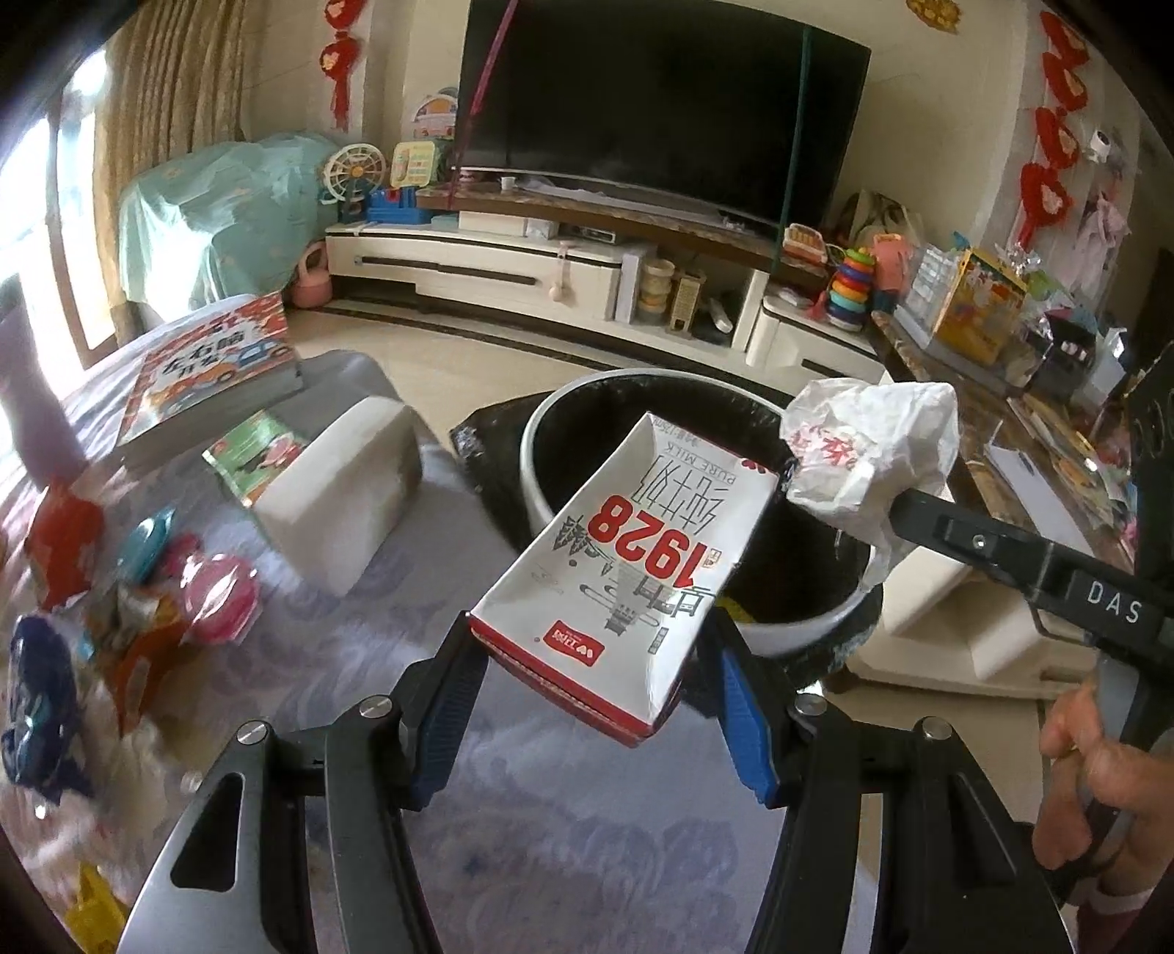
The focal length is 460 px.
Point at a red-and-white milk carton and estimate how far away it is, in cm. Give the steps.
Location: (632, 580)
Opposite edges: (560, 510), (709, 611)
Size in pixels = √((709 - 560)² + (611 - 510)²) = 180 px
True size ≈ 4.6 cm
Distance from the camera = focal length × true size / size in pixels = 460 × 4.6 / 180 = 11.8 cm
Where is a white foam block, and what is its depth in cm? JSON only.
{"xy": [338, 500], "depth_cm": 15.3}
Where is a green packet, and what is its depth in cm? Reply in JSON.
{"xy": [257, 456], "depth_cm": 19.0}
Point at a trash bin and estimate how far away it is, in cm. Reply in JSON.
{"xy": [544, 434], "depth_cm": 23.5}
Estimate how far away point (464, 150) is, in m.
1.110
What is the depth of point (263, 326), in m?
0.286
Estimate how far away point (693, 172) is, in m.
1.012
